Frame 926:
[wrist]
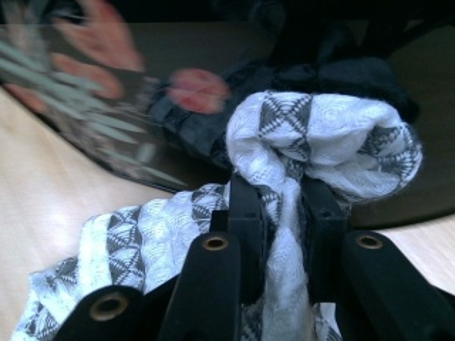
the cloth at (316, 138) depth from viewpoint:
3 inches
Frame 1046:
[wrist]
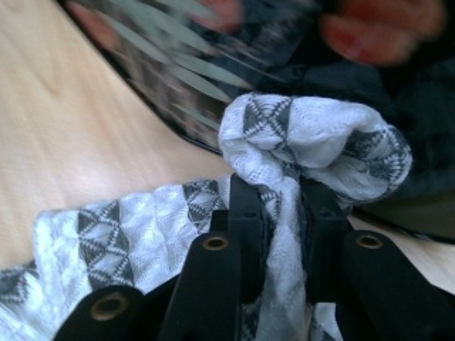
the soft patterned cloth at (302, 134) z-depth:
3 inches
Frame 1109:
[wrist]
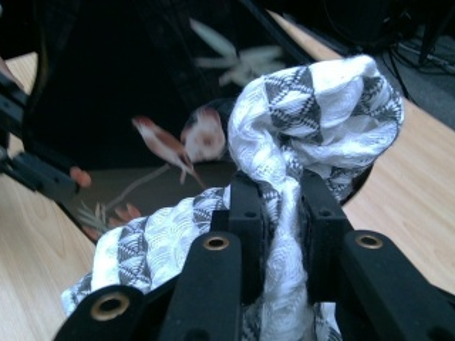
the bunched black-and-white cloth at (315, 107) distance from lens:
3 inches
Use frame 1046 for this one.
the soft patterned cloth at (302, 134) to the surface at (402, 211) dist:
3 inches
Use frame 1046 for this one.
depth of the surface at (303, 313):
3 inches
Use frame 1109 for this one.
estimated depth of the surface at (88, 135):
7 inches
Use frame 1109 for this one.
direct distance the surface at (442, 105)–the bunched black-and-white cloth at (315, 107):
67 inches
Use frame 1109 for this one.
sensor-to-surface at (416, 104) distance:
56 inches
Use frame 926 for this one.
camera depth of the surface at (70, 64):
4 inches
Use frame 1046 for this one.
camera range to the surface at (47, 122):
5 inches
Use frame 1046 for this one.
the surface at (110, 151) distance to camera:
5 inches
